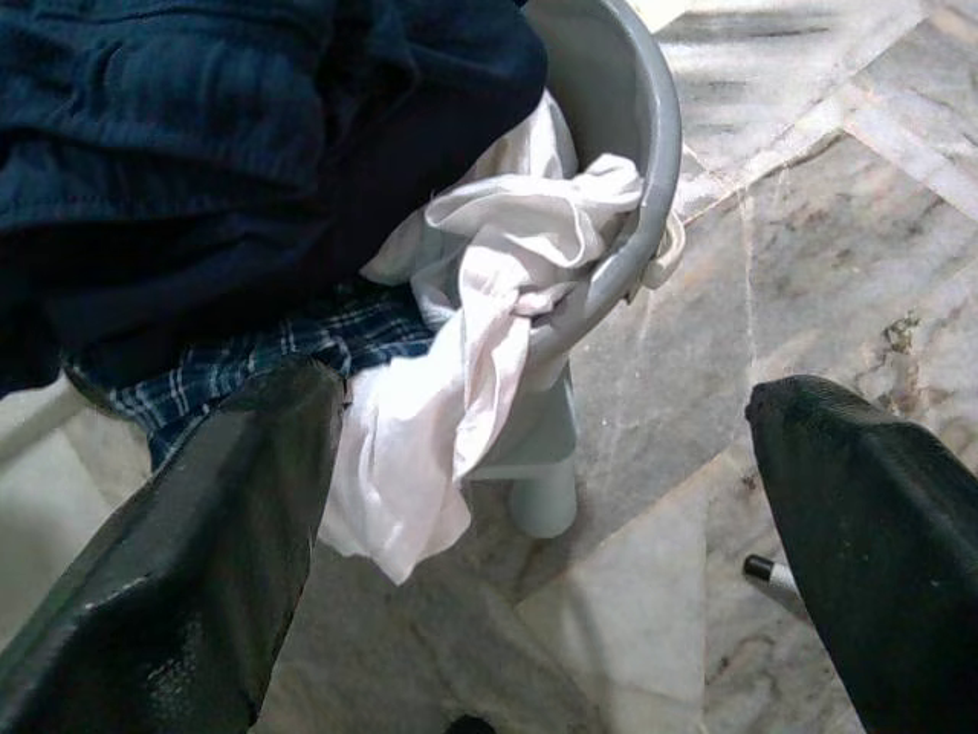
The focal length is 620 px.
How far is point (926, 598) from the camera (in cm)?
6.1
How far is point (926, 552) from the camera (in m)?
0.061
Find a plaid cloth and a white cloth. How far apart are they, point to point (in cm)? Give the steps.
Plaid cloth: at (364, 324), depth ≈ 28.7 cm
White cloth: at (505, 243), depth ≈ 25.6 cm
Offset in the image plane ≈ 7.2 cm
Depth offset = 28.7 - 25.6 = 3.1 cm
Total distance = √(offset in the image plane² + depth offset²) = √(7.2² + 3.1²) = 7.8 cm
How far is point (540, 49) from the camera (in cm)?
26.2
